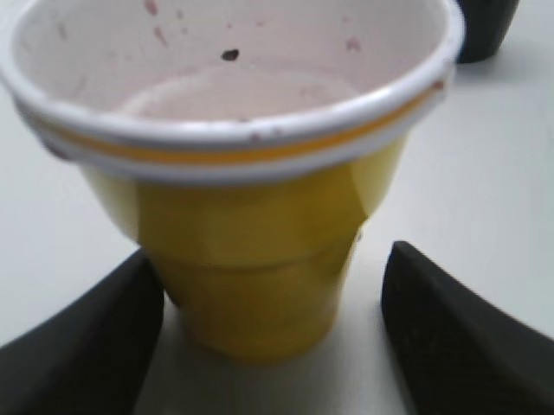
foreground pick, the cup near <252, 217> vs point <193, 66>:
The cup near <252, 217>
